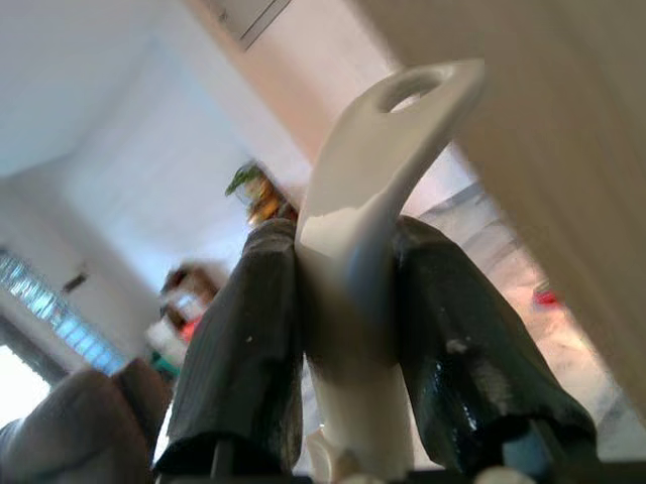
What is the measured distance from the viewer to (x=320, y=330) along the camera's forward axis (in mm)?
76

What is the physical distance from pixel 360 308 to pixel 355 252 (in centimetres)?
1.1

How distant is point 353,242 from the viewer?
0.067 meters

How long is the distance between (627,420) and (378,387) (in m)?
1.151

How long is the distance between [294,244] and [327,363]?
24 mm

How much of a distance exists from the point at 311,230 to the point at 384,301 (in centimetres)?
1.8

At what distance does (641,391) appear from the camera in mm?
779

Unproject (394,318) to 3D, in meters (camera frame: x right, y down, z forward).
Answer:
(0.013, 0.015, 0.075)

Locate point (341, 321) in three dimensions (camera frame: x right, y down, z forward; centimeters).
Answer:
(0.3, 1.5, 7.4)

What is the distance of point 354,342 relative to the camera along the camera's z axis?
76 mm

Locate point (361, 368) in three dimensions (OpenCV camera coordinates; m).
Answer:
(0.008, 0.026, 0.079)

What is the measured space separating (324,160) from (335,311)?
31mm

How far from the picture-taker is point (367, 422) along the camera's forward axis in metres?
0.085

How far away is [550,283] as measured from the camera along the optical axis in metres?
0.713

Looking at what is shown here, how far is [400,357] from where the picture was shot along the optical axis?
0.253 feet

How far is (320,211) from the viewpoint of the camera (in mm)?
75

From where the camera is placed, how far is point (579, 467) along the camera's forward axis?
0.259ft
